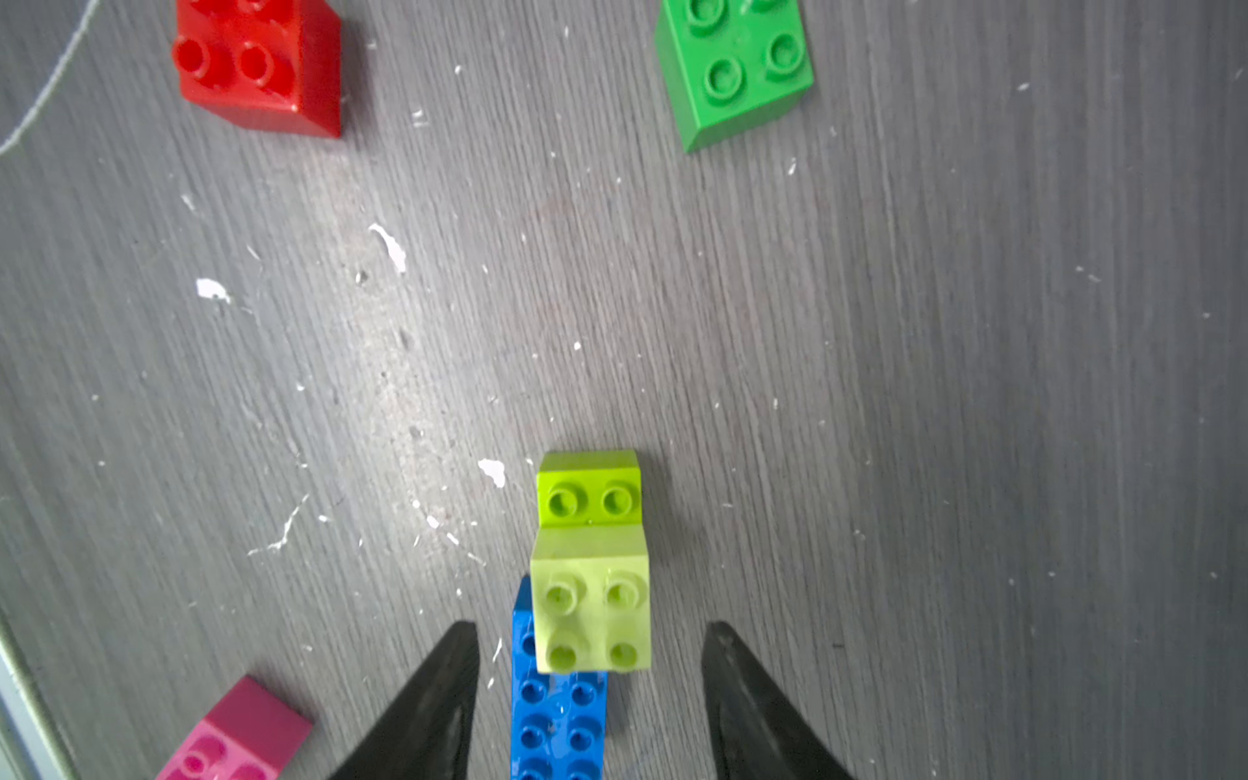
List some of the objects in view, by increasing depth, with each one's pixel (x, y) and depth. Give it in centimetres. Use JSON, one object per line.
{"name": "red toy block", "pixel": [267, 65], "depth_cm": 11.1}
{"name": "green toy block", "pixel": [729, 67], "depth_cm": 11.2}
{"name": "lime green toy block", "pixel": [591, 584], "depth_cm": 11.3}
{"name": "lime green toy block", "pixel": [602, 487], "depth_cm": 12.9}
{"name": "blue toy block", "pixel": [558, 723], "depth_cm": 14.1}
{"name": "red toy block", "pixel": [249, 734], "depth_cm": 15.2}

